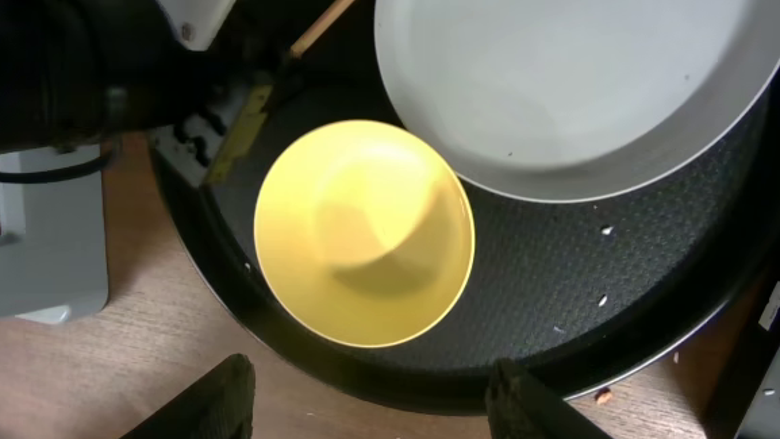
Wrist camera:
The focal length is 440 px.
Of the plate @ (575, 70) and the yellow bowl @ (365, 233), which lies nearer to the camera?
=> the plate
What would you say the width of the yellow bowl @ (365, 233) is (cm)?
=> 12.6 cm
